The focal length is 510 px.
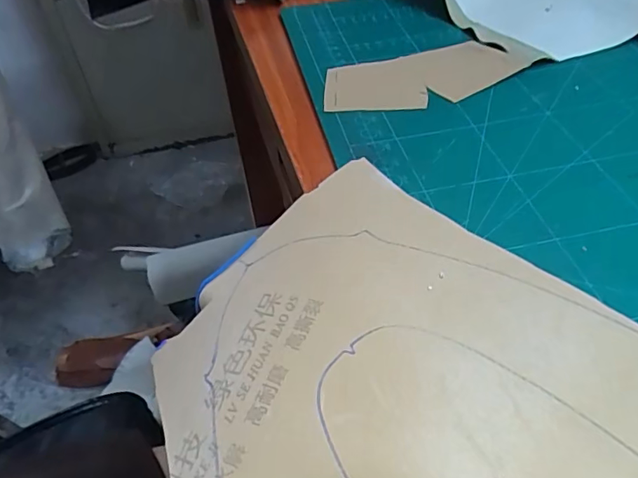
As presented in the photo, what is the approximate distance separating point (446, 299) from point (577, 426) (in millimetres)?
71

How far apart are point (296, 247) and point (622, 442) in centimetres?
16.1

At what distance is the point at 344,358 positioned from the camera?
21.5cm

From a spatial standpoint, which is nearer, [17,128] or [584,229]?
[584,229]

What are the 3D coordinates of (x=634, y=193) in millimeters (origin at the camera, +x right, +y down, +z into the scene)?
(168, -24, 271)

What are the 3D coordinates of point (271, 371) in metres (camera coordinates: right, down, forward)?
(-0.020, 0.057, 0.217)

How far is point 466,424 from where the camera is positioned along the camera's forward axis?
0.191 m

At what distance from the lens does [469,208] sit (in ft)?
0.891

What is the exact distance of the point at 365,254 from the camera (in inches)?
9.82

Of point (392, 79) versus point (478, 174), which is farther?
point (392, 79)

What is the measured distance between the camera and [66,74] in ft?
4.372

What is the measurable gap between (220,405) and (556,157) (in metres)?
0.229

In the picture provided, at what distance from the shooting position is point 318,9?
0.455 meters

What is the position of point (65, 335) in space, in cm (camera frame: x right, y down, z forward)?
(-55.7, 21.3, 111.4)

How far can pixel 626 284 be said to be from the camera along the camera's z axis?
230mm

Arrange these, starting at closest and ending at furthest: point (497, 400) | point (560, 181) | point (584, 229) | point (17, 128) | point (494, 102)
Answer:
point (497, 400) → point (584, 229) → point (560, 181) → point (494, 102) → point (17, 128)

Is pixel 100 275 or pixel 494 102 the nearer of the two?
pixel 494 102

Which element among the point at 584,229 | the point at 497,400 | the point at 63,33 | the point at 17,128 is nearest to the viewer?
the point at 497,400

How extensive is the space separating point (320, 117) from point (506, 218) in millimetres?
136

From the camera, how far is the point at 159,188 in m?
1.381

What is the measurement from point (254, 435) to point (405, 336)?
7.4 cm

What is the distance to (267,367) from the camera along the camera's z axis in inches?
8.61

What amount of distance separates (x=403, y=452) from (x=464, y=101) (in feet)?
0.780
